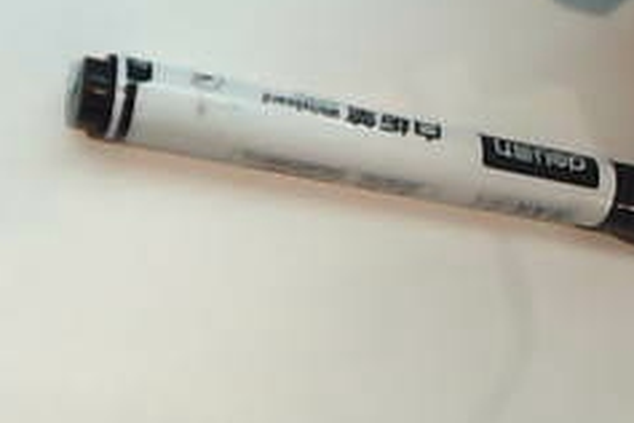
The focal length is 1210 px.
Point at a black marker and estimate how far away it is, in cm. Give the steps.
Position in the image: (143, 103)
Edge pixels: (394, 191), (409, 115)
Size in pixels = sqrt((409 - 394)**2 + (191 - 115)**2) = 77 px
True size ~ 1.5 cm
Distance from the camera = focal length * true size / size in pixels = 1210 * 1.5 / 77 = 23.6 cm
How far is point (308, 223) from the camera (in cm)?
24.9
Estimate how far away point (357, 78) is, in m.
0.25
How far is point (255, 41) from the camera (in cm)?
24.5
